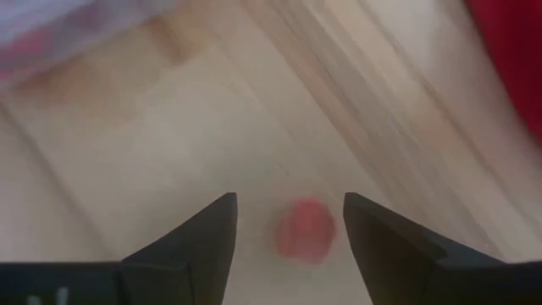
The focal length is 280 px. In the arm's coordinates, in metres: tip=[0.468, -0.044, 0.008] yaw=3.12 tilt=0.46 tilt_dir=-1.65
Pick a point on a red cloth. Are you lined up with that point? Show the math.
Red cloth: pixel (509, 18)
Spot straight below the gripper: (290, 198)
Error right in the picture: about 0.099 m
Error up in the picture: about 0.081 m
Picture right, in the arm's axes = (cos(yaw), sin(yaw)) = (cos(3.12), sin(3.12)) = (-1.000, 0.022)
Picture up, in the arm's axes = (-sin(yaw), cos(yaw)) = (-0.022, -1.000)
Move = error right * picture right + error up * picture up = 0.099 * (-1.000, 0.022) + 0.081 * (-0.022, -1.000) = (-0.101, -0.079) m
Target = tip + move = (0.468, -0.044) + (-0.101, -0.079) = (0.367, -0.123) m
Distance to move = sqrt((-0.101)^2 + (-0.079)^2) = 0.128 m
Lined up (within 0.02 m)? 0.128 >= 0.02, so no
